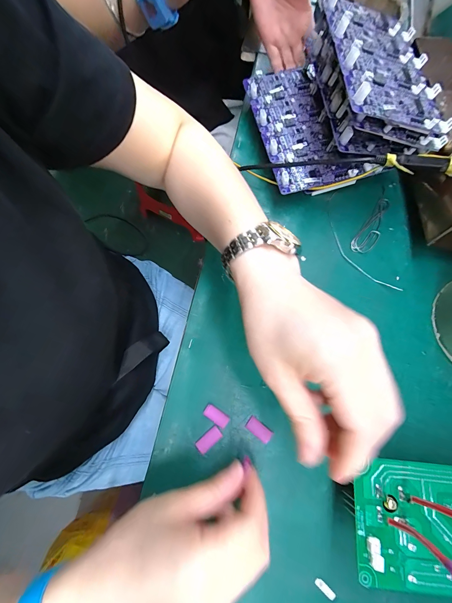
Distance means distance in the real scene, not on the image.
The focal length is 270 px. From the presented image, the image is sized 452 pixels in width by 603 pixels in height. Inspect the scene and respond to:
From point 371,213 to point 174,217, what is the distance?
2.864ft

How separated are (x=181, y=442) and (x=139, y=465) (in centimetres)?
20.7

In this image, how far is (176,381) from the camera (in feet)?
0.915

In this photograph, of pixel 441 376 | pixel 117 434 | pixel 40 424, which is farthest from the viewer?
pixel 117 434

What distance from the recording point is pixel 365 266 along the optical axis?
0.320 m

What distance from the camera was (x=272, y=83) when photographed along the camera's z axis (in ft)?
1.195

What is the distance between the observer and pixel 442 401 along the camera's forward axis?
0.278m

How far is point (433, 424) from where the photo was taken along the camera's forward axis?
26.9cm

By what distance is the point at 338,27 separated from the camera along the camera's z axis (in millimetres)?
278

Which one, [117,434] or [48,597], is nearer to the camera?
[48,597]

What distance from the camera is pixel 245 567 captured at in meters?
0.174

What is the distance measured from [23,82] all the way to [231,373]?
10.38 inches

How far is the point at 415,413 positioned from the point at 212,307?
0.762 ft

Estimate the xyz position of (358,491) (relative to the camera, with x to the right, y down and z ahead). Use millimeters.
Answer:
(100, 143, 207)

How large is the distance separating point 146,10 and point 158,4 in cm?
1.6

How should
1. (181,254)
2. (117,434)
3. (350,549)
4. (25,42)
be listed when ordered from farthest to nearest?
1. (181,254)
2. (117,434)
3. (350,549)
4. (25,42)

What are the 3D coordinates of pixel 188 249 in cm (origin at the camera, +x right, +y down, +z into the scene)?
(-16.8, -23.3, 121.8)

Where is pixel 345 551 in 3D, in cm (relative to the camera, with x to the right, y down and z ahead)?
(10.4, 21.7, 23.8)

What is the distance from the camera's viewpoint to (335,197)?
350 mm

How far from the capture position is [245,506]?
18.9 cm

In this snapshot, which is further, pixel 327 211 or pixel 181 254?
pixel 181 254

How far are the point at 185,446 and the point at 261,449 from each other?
0.236 feet

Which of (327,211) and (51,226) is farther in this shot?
(327,211)
